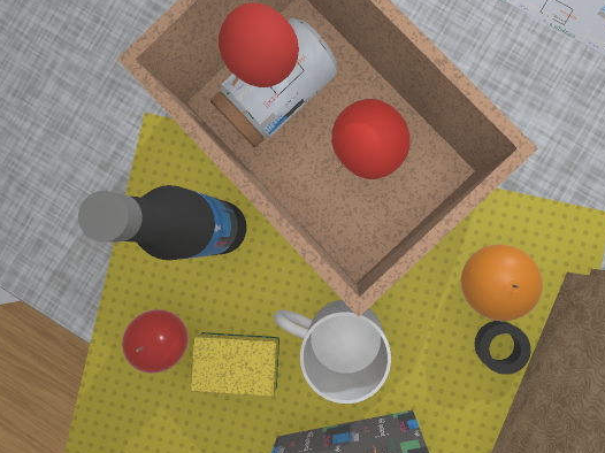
Depth to the jar at (283,98), please. Answer: approximately 42.1 centimeters
In this picture, how far from the camera is the mug at (341,351)? Answer: approximately 46.6 centimeters
am i right that the bottle at (165,222) is further from camera than the sponge at (235,365)
(Y/N) Answer: N
